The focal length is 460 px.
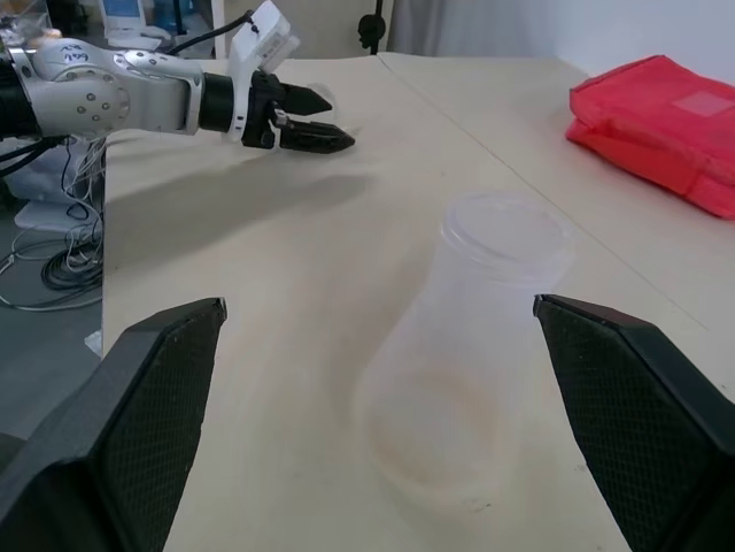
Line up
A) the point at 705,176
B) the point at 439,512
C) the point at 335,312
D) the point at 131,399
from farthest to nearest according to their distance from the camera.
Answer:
the point at 705,176
the point at 335,312
the point at 439,512
the point at 131,399

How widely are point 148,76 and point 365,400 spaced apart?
0.955 ft

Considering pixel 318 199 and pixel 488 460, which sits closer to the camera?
pixel 488 460

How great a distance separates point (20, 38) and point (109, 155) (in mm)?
127

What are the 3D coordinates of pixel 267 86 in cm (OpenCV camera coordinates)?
(-7.9, -15.9, 38.7)

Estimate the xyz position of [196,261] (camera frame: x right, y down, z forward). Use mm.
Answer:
(-118, -9, 329)

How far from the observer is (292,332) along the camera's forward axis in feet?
0.937

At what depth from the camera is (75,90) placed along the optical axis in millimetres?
312

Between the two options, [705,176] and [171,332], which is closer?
[171,332]

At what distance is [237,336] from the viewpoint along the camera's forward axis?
280 millimetres

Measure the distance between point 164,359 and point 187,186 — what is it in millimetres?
358

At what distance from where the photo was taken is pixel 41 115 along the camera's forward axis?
0.309 metres

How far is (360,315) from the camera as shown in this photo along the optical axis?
30.0 cm

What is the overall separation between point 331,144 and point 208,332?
1.280 ft

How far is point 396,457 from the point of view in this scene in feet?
0.756

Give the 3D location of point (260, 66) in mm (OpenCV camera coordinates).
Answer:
(-83, -174, 379)

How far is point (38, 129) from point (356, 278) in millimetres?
245

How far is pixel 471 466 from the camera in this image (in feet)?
0.752

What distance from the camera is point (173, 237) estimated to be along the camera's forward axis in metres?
0.345

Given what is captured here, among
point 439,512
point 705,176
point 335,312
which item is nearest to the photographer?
point 439,512

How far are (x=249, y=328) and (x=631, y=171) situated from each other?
48.5 centimetres

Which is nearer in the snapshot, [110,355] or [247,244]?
[110,355]

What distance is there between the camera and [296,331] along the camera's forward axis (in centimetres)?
28.6
